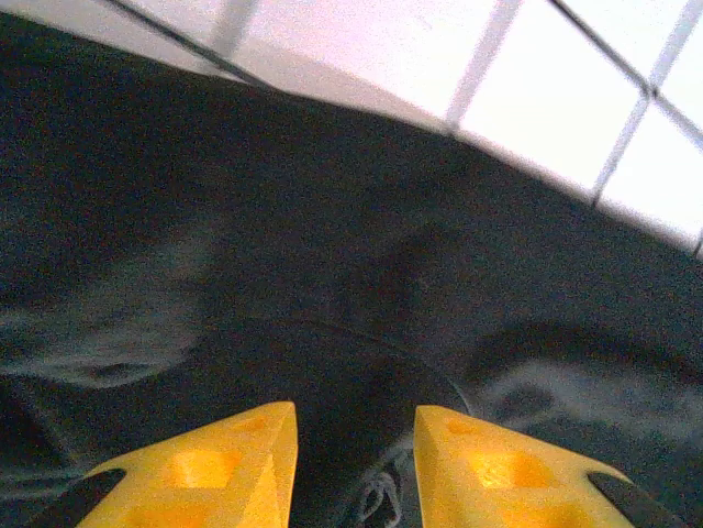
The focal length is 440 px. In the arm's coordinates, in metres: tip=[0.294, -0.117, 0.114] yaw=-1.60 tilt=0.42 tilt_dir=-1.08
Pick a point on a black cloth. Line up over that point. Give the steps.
Black cloth: pixel (331, 220)
Spot straight below the gripper: (269, 291)
Offset right in the picture ≈ 0.028 m
Offset up in the picture ≈ 0.029 m
Picture right, in the arm's axes = (cos(yaw), sin(yaw)) = (cos(-1.60), sin(-1.60)) = (-0.029, -1.000)
Picture up, in the arm's axes = (-sin(yaw), cos(yaw)) = (1.000, -0.029)
Move = offset right × picture right + offset up × picture up = 0.028 × (-0.029, -1.000) + 0.029 × (1.000, -0.029) = (0.028, -0.029) m
Goal = tip + move = (0.294, -0.117) + (0.028, -0.029) = (0.322, -0.146) m
Length of the move = √(0.028² + (-0.029)²) = 0.040 m
Already lined up (within 0.02 m)? 0.040 ≥ 0.02, so no
